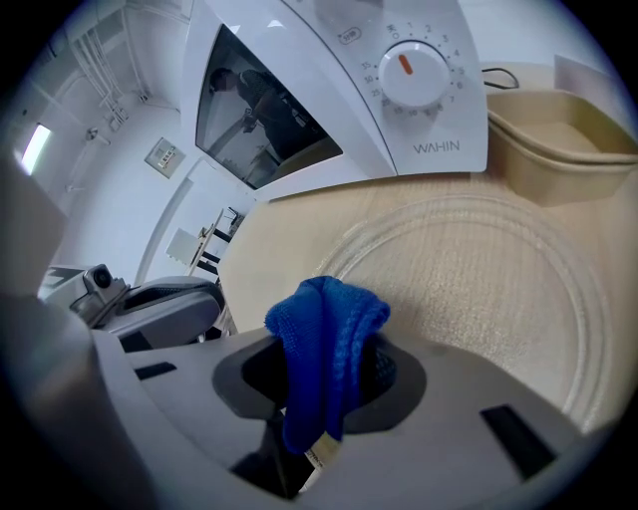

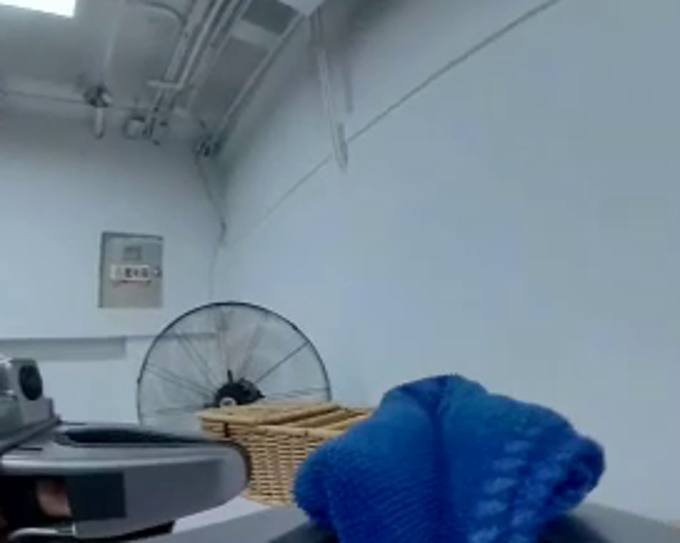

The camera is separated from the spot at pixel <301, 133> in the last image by 218 centimetres.
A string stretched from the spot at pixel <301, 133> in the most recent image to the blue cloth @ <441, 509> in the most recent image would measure 229 centimetres.
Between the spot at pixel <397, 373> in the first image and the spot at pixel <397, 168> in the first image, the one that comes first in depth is the spot at pixel <397, 373> in the first image.
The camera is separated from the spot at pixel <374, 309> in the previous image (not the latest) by 8 centimetres.
